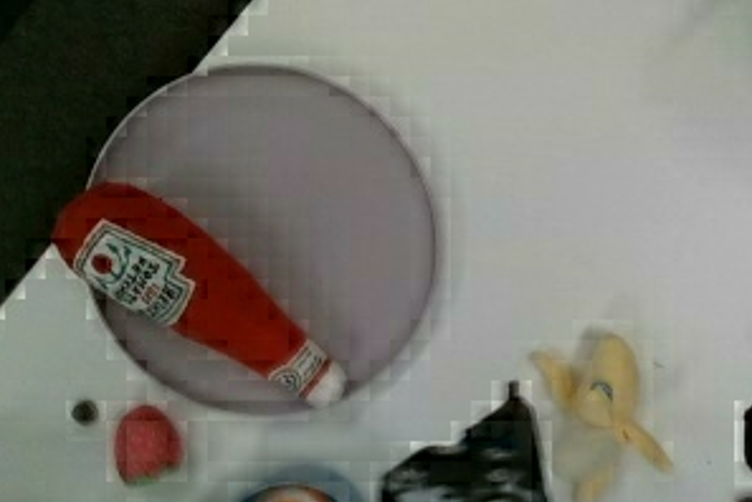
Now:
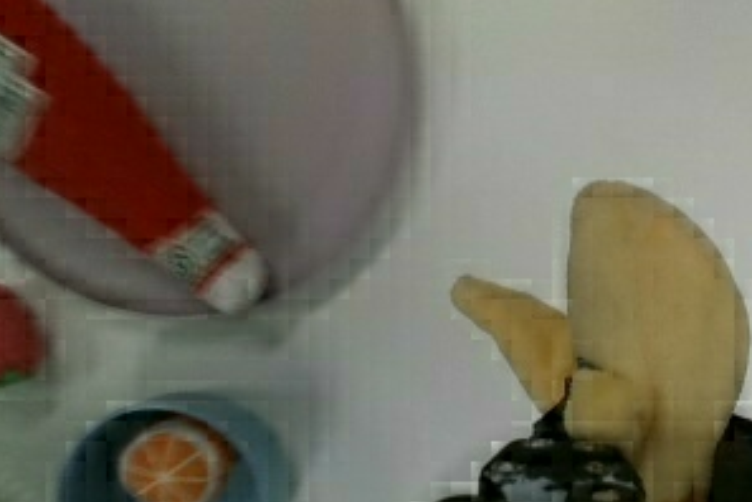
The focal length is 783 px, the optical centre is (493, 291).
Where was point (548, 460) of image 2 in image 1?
on the gripper
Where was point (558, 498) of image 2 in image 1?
on the gripper
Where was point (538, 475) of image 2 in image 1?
on the gripper
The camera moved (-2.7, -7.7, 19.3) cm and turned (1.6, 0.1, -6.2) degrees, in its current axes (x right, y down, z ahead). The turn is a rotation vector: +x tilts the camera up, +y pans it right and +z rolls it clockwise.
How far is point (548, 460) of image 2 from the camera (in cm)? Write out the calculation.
Match in image 1: it moves with the camera, so can't triangulate
Depth by eye ≈ 13.3 cm
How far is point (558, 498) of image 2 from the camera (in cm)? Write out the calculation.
Match in image 1: it moves with the camera, so can't triangulate
Depth by eye ≈ 11.4 cm
